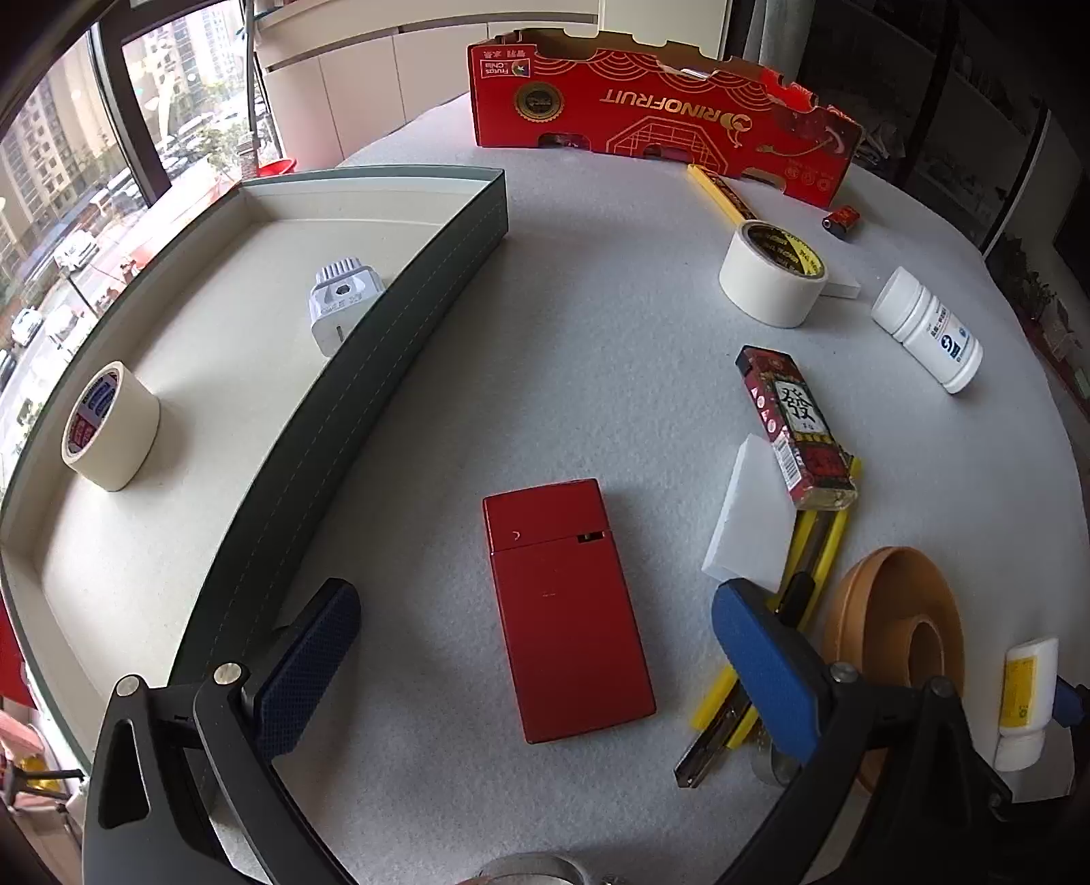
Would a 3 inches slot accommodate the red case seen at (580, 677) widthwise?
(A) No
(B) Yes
B
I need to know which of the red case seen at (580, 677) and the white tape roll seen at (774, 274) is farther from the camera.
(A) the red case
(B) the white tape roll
B
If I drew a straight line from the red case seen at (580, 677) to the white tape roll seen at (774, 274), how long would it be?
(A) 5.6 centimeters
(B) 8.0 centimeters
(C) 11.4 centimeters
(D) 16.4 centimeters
D
